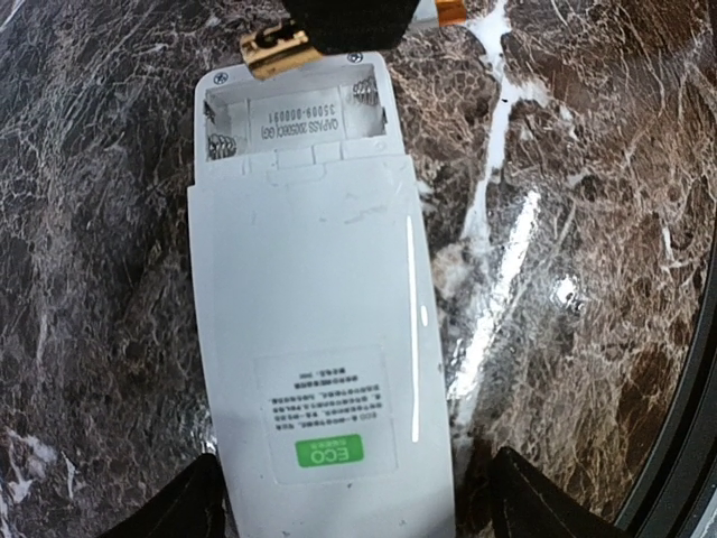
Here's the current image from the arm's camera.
Question: please estimate depth for pixel x=341, y=382
Tell me briefly.
Answer: From the lens, pixel x=341, y=382 is about 8.0 cm away.

Question: What's the range from the camera to pixel x=334, y=197? Tell me briefly.
Answer: Relative to the camera, pixel x=334, y=197 sits at a depth of 8.3 cm.

Question: the depth at pixel x=47, y=67? Tell me briefly.
Answer: Seen from the camera, pixel x=47, y=67 lies at a depth of 10.7 cm.

